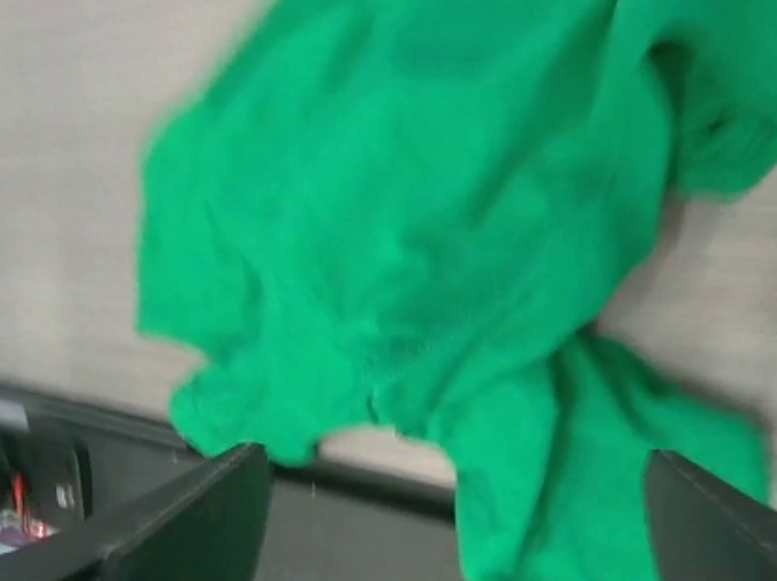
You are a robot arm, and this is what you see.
Prompt: For the next grasp on the green cloth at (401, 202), shift left or shift right?
Response: left

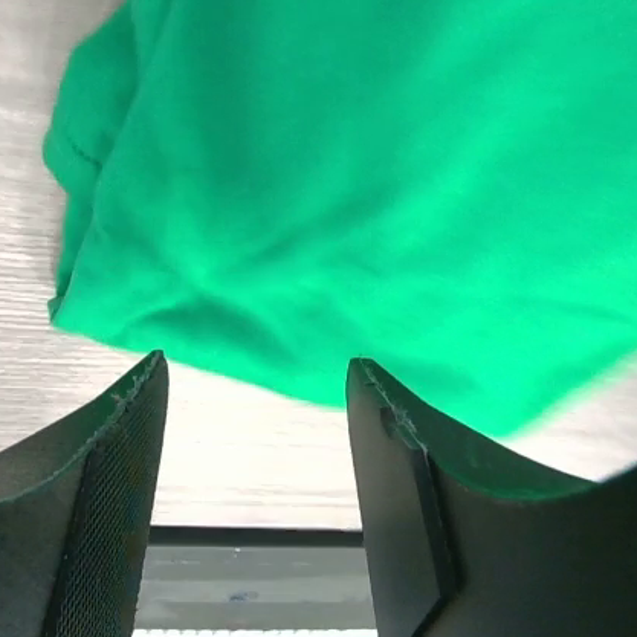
Prompt: For the next grasp on the green t-shirt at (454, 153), shift left or shift right?
Response: right

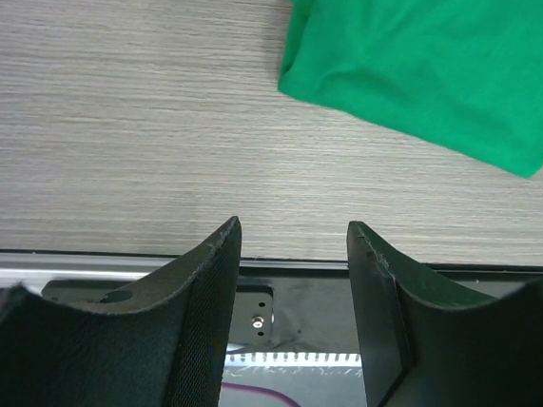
Prompt: For the next grasp on the green t-shirt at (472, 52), shift left or shift right?
Response: right

